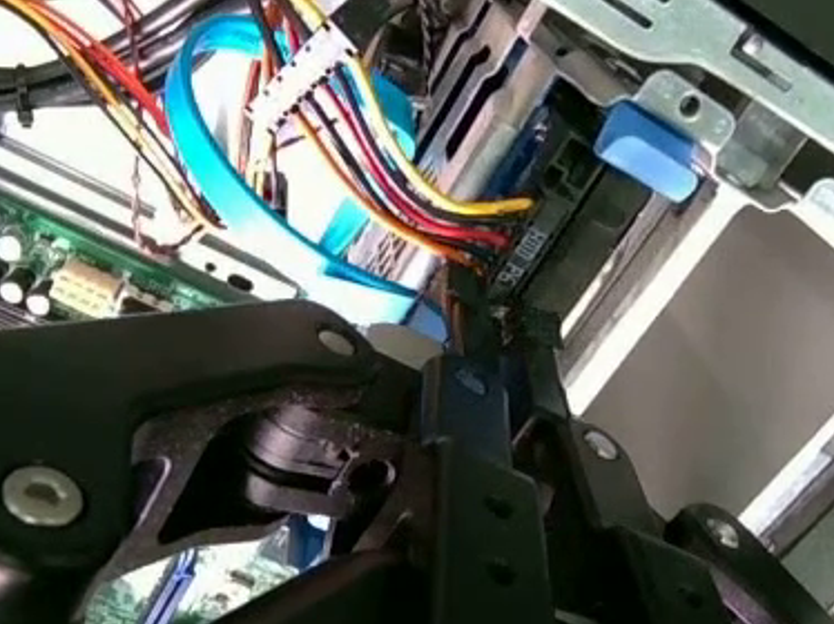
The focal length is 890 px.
[INFO] the blue latch at pixel x=647, y=148 depth: 6 inches
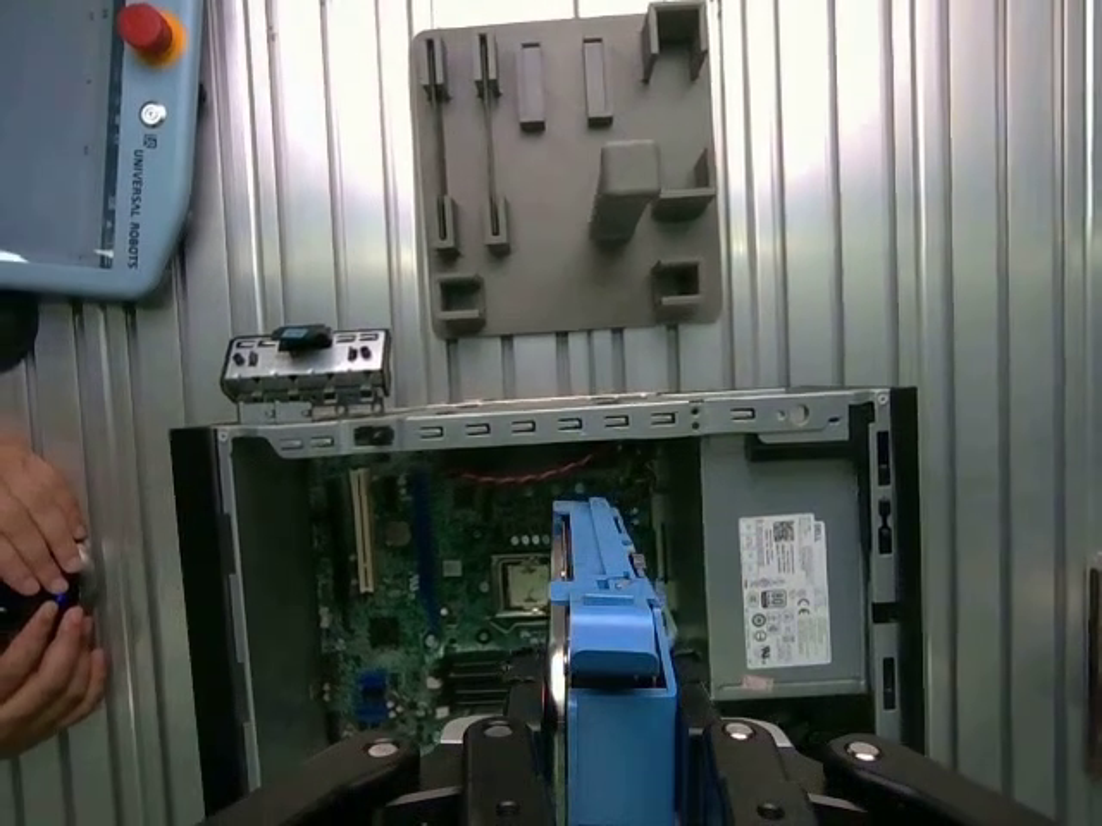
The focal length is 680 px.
[INFO] the processor socket at pixel x=522, y=585 depth: 19 inches
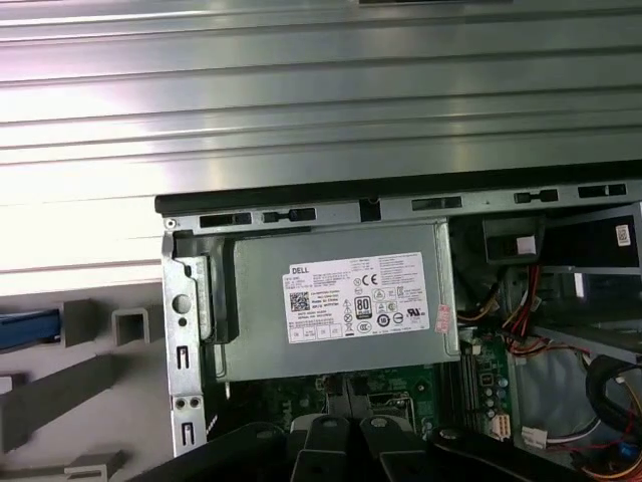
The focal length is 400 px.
[INFO] the power-supply box at pixel x=341, y=302 depth: 8 inches
